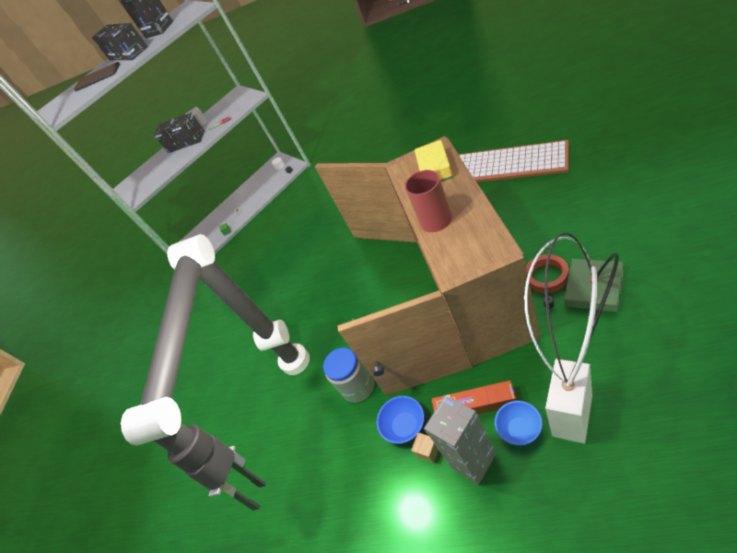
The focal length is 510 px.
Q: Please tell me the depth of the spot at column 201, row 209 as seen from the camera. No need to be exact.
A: Approx. 206 centimetres.
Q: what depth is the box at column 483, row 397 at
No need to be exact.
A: Approx. 112 centimetres.
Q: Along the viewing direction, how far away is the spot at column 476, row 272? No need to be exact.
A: Approx. 100 centimetres.
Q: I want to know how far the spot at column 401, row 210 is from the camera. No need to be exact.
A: Approx. 143 centimetres.
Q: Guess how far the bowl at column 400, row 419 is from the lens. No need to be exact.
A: Approx. 119 centimetres.
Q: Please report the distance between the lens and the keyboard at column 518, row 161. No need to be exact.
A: Approx. 156 centimetres.
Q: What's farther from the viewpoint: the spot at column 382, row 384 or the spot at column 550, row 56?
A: The spot at column 550, row 56.
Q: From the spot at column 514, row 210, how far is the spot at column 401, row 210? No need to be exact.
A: Approx. 33 centimetres.
